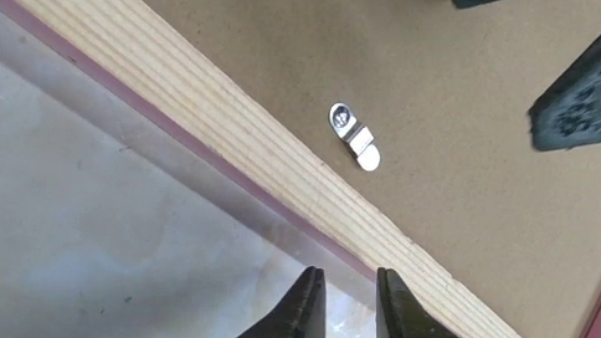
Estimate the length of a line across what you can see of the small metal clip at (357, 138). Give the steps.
Real size ≈ 2.4 cm
Edge pixels: (333, 105), (377, 165)
Apparent size = √((377 − 333)² + (165 − 105)²) = 74 px
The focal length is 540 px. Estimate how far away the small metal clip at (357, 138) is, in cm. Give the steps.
Depth = focal length × real size / apparent size = 540 × 2.4 / 74 = 17.5 cm
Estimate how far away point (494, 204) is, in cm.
21.5
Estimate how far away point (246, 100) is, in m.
0.133
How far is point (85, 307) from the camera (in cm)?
12.8
